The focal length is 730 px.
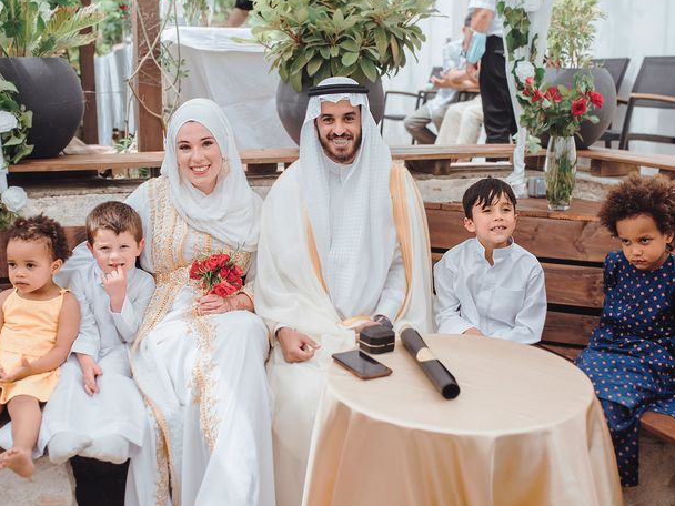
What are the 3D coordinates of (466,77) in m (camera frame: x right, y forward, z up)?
(1.21, 6.80, 1.64)

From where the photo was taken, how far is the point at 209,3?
5.52 metres

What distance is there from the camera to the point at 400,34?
392 cm

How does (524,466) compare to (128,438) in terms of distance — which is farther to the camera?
(128,438)

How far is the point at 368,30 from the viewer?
3.89 meters

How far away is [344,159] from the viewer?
10.9ft

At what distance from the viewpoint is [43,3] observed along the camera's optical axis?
138 inches

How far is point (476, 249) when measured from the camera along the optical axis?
3.11 m

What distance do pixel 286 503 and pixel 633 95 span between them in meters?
4.82

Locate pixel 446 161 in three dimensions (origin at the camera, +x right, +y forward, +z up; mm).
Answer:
(675, 4498, 565)

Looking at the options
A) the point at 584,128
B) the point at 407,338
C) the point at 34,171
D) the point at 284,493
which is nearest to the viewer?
the point at 407,338

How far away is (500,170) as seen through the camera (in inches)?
190

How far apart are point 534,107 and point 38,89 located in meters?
2.54

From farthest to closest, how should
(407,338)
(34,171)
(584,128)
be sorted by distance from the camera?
(584,128) → (34,171) → (407,338)

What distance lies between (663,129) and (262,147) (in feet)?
12.4

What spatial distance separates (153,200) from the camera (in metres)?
3.31

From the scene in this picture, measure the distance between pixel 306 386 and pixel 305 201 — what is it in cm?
86

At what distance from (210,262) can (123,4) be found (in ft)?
13.6

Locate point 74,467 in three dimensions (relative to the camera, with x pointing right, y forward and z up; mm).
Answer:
(-1256, 3482, -1028)

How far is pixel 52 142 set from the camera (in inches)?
145

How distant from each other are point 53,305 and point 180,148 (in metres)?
0.86

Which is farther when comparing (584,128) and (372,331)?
(584,128)
